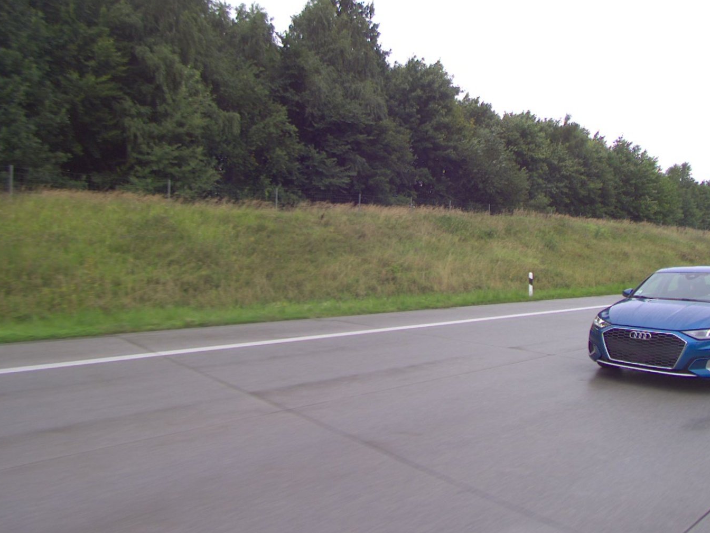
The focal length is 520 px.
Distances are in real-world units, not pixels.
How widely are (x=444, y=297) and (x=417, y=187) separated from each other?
40.6 metres

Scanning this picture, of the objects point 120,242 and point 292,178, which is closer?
point 120,242

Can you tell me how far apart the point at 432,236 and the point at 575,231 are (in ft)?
59.1

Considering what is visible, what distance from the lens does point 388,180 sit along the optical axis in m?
46.3

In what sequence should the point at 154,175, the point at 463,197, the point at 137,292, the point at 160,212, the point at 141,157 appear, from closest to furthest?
the point at 137,292
the point at 160,212
the point at 141,157
the point at 154,175
the point at 463,197

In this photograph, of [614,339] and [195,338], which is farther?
[195,338]

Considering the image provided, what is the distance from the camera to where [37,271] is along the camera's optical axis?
14185 millimetres

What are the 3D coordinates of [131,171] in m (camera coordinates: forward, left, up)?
(26.12, 10.91, 4.49)

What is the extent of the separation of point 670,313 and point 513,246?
25.3m

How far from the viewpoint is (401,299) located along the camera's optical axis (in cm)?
1664

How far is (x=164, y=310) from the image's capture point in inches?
475

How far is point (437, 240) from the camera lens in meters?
27.3

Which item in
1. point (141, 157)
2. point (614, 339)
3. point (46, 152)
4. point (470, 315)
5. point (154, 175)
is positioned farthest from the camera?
point (154, 175)

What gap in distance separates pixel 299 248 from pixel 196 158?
11341 mm

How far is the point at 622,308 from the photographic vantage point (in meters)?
6.94

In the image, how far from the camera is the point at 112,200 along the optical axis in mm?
21181

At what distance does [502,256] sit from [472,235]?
3.23m

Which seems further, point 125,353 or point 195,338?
point 195,338

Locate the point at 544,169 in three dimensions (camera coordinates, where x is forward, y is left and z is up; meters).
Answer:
(65.35, -24.10, 11.84)

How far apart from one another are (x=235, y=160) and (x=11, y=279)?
18.9m

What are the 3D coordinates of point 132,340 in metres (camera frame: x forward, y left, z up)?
(9.53, 3.94, -1.27)

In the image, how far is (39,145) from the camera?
23.4 meters

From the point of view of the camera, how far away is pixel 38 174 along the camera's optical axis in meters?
23.8
